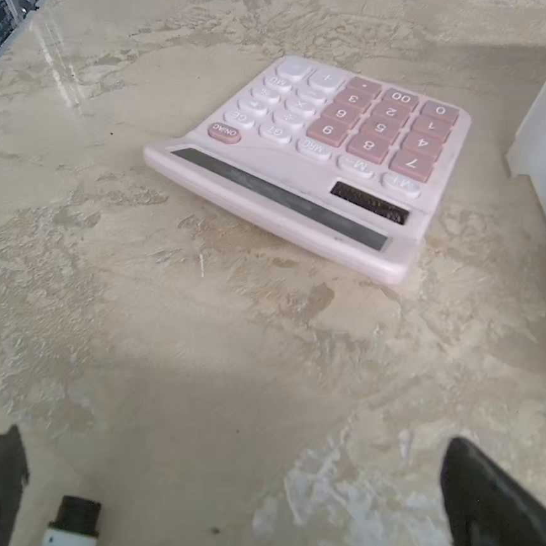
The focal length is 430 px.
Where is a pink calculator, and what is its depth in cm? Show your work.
Position in the image: (326, 154)
Edges: (218, 108), (438, 202)
Size in pixels = √((438 - 218)² + (202 - 108)²) = 239 px
Physical size ≈ 11.9 cm
Depth = focal length × physical size / size in pixels = 430 × 11.9 / 239 = 21.4 cm
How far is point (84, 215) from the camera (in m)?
0.22
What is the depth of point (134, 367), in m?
0.17
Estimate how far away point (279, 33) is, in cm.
31.5
